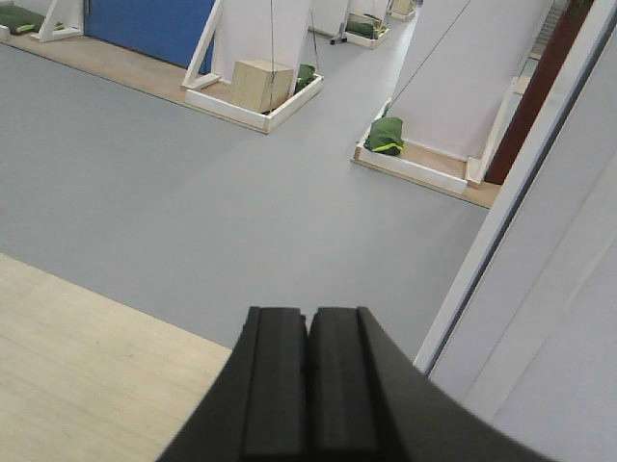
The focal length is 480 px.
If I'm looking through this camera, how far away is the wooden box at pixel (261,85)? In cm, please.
The camera is 264.1 centimetres from the wooden box at pixel (261,85).
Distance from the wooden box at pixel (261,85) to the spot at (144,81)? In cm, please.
~79.0 centimetres
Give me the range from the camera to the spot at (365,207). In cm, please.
I'd say 223.6 centimetres.
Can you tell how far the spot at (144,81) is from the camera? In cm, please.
The depth is 290.6 centimetres.
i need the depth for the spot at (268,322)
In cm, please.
Estimated at 10.3 centimetres.
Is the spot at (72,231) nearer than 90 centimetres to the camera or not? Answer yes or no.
no
